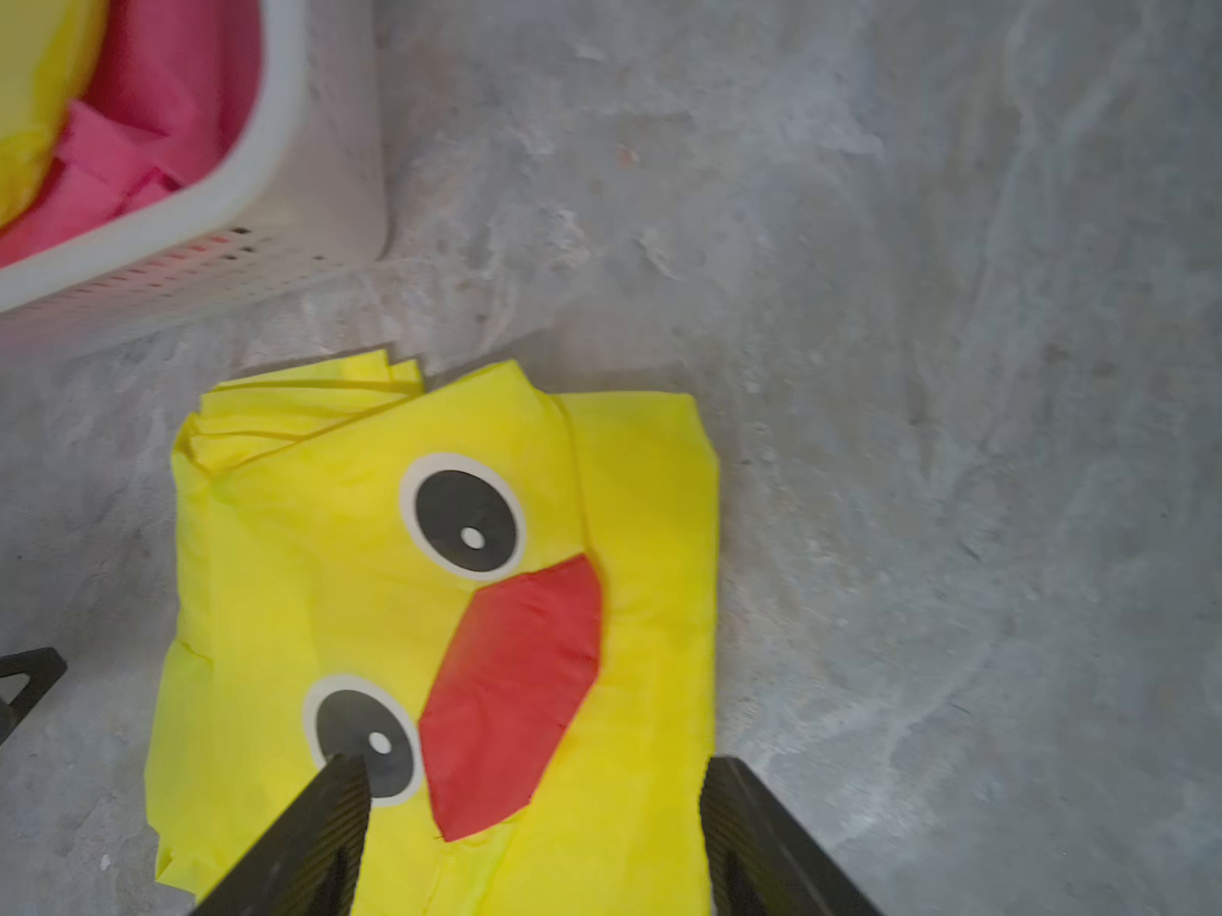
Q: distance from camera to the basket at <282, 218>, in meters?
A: The depth is 0.171 m.
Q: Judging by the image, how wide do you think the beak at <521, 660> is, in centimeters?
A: 5.9 cm, roughly.
